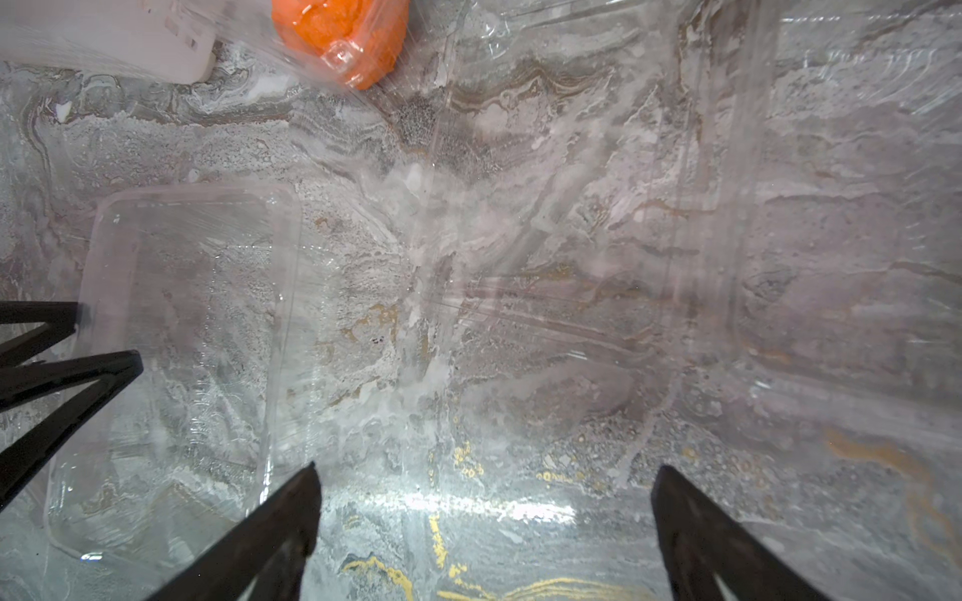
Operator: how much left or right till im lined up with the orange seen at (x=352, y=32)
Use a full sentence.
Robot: Seen from the wrist camera, the orange seen at (x=352, y=32) is offset from the fingertips by 2.5 in to the left.
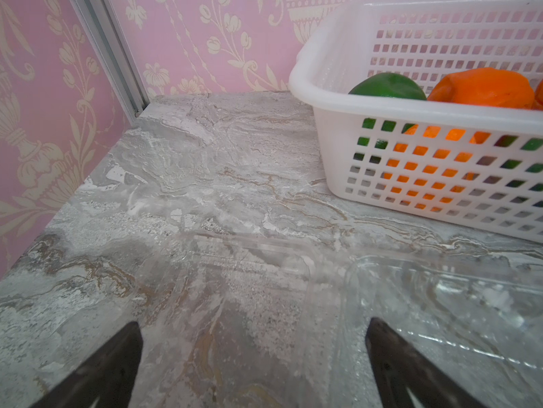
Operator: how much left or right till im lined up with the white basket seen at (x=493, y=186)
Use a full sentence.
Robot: Seen from the wrist camera, the white basket seen at (x=493, y=186) is offset from the fingertips by 5.8 in to the right.
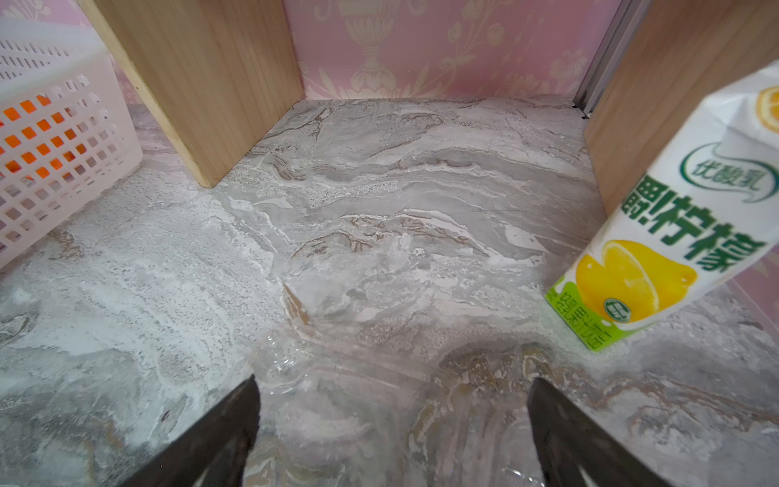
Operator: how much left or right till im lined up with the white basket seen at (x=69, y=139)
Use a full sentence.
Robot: Seen from the wrist camera, the white basket seen at (x=69, y=139) is offset from the fingertips by 10.4 in to the left.
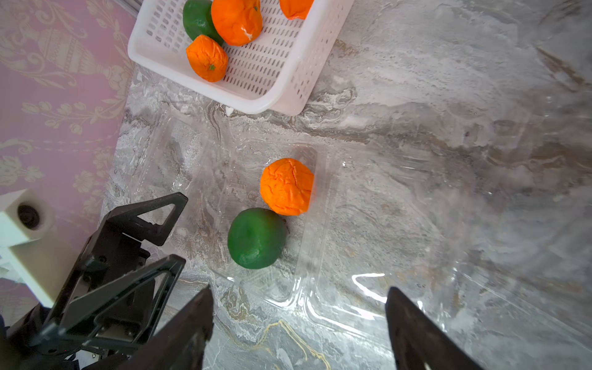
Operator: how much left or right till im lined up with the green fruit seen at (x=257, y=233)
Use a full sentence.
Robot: Seen from the wrist camera, the green fruit seen at (x=257, y=233) is offset from the fingertips by 1.8 in to the left.
